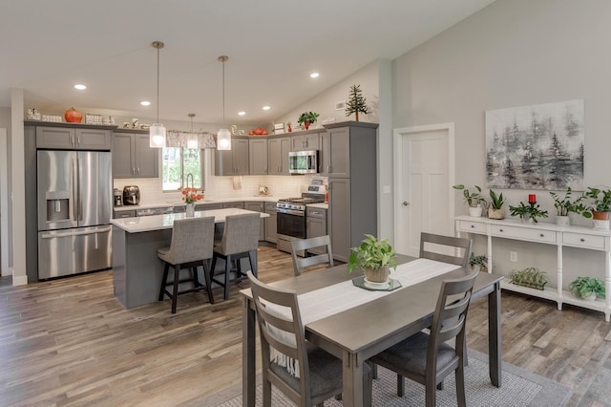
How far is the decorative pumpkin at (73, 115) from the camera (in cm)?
525.8
